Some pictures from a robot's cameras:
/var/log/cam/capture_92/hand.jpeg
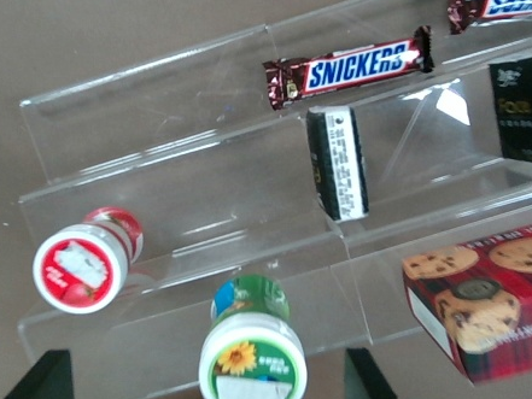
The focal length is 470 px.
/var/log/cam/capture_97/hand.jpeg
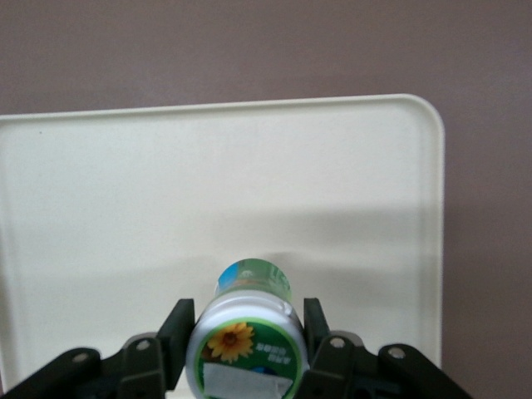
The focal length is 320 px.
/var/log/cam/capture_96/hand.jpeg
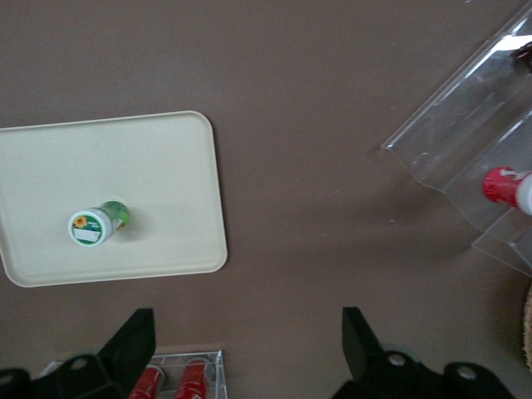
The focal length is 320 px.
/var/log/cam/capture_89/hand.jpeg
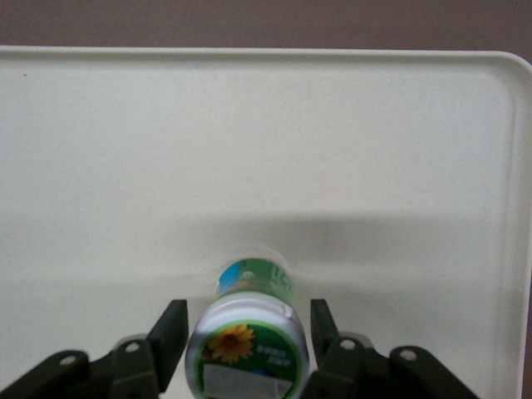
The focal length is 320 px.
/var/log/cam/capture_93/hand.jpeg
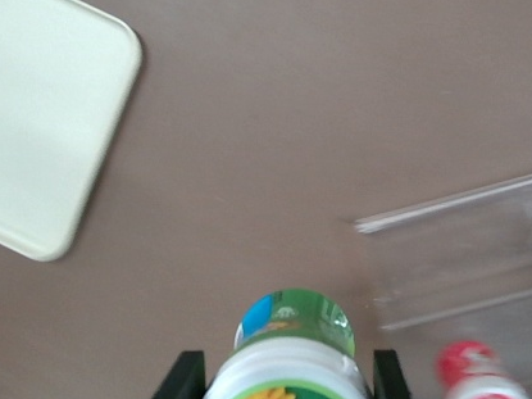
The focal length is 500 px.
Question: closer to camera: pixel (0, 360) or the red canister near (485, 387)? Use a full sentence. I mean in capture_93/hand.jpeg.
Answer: The nearer to the camera, of pixel (0, 360) and the red canister near (485, 387), is the red canister near (485, 387).

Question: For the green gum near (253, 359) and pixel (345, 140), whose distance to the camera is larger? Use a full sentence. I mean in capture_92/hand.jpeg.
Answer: Looking at the green gum near (253, 359) and pixel (345, 140), the one further back is pixel (345, 140).

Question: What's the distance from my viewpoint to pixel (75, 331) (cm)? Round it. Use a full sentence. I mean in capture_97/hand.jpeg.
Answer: Relative to the camera, pixel (75, 331) sits at a depth of 29 cm.

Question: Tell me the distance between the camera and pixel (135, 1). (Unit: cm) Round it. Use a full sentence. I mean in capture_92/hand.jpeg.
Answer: Measured from the camera, pixel (135, 1) is 42 cm away.

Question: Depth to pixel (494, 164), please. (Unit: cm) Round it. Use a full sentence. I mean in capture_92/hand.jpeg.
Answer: The camera sees pixel (494, 164) at a depth of 39 cm.

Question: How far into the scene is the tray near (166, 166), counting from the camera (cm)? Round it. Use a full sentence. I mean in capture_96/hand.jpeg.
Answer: Judging by eye, the tray near (166, 166) is 52 cm from the camera.

